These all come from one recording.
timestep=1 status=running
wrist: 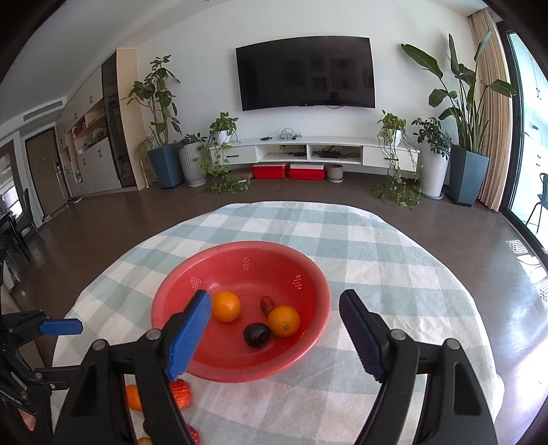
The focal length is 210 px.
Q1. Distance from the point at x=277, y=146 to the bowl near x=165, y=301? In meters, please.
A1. roughly 2.16m

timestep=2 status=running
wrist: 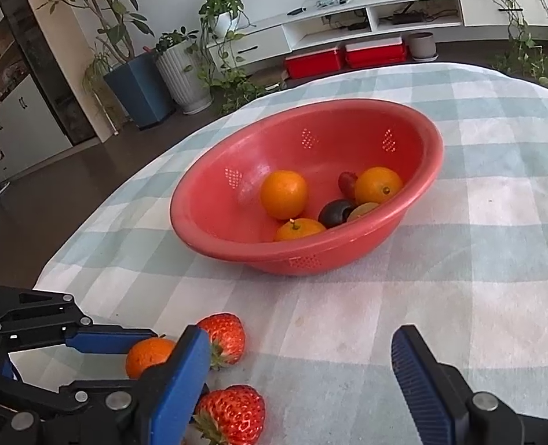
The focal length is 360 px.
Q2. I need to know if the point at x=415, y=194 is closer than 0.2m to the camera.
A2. yes

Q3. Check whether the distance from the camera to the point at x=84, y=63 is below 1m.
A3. no

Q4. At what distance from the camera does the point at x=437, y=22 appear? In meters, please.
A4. roughly 1.53m

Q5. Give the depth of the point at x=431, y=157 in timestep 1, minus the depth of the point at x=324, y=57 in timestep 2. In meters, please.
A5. -0.62m

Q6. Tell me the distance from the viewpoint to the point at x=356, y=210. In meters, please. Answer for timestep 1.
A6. roughly 0.47m

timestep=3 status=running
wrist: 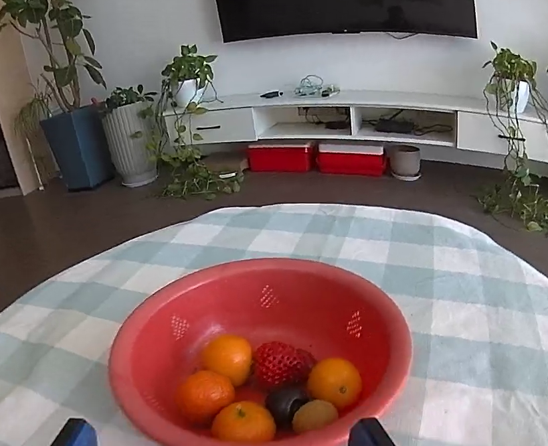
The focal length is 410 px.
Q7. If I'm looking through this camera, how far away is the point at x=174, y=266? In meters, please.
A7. roughly 0.46m

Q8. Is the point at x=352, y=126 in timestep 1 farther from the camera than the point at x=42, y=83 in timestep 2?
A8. no

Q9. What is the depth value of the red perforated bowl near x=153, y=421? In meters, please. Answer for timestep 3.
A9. roughly 0.19m

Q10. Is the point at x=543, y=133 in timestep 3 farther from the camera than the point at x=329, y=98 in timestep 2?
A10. yes

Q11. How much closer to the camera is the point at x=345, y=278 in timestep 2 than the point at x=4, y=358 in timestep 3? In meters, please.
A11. 0.11m

